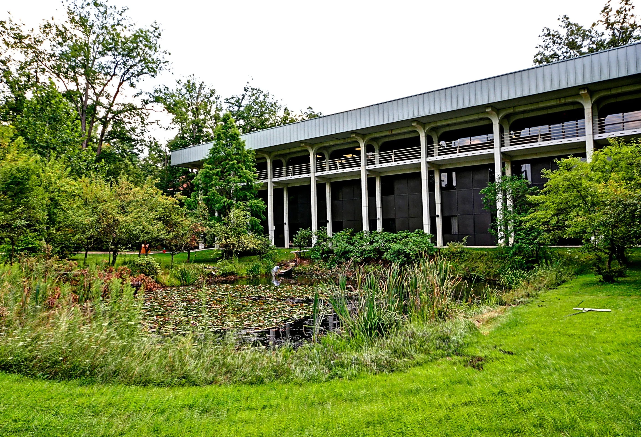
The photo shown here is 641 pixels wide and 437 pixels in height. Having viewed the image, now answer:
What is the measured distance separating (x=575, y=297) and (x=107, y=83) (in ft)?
100

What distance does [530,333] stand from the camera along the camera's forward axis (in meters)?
5.69

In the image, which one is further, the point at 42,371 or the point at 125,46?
the point at 125,46

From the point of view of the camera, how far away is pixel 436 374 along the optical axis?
4.26 meters

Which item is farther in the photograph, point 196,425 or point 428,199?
point 428,199

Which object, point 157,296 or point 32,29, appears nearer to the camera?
point 157,296

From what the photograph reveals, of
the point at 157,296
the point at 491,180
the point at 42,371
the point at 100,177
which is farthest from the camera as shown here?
the point at 491,180

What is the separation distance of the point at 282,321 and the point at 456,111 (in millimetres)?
17445

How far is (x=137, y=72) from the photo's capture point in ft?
91.8

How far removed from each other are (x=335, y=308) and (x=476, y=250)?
13.8 m

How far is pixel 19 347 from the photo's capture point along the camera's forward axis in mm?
4094

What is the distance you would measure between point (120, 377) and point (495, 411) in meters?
3.79

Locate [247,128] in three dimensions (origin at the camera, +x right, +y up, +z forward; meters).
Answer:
(-7.35, 8.99, 37.61)

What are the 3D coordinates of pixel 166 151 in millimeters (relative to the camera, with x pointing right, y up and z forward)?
(-16404, 7096, 40004)

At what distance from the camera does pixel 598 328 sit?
221 inches

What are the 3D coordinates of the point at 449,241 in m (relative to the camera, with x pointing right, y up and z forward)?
(7.94, -1.41, 23.34)

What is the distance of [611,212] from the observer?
29.5 ft

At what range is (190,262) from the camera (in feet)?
75.9

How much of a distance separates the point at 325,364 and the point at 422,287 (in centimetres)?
330

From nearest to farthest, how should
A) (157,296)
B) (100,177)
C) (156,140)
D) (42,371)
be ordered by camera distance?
(42,371), (157,296), (100,177), (156,140)

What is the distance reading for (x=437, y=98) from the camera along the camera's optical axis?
21543 millimetres

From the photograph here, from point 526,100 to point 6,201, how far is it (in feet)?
73.8

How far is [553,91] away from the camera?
18.7 meters
